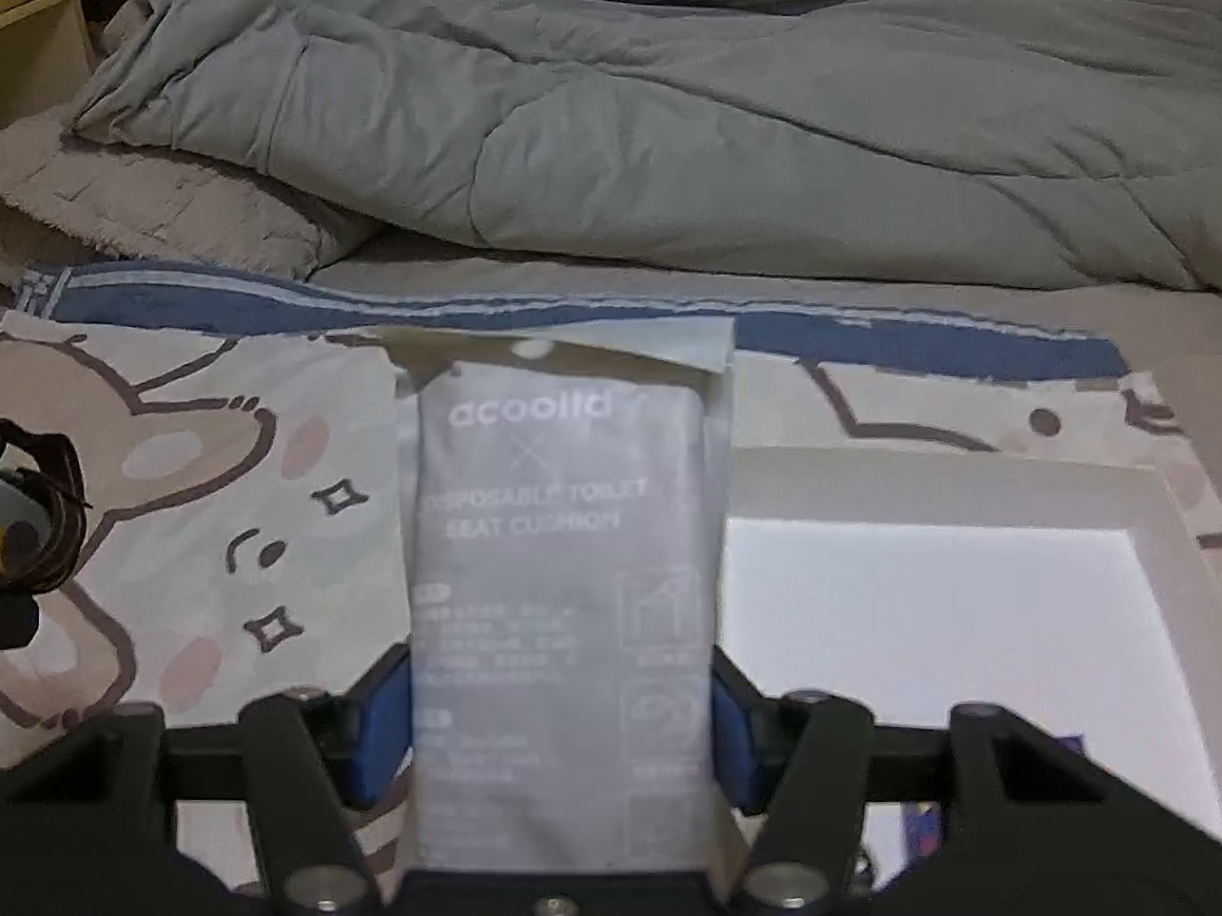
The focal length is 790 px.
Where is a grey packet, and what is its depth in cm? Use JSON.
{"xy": [562, 579], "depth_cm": 12.2}
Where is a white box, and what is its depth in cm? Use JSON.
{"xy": [948, 474], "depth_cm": 40.0}
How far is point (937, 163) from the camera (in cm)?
60.9
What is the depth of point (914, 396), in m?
0.49
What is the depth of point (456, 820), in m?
0.12
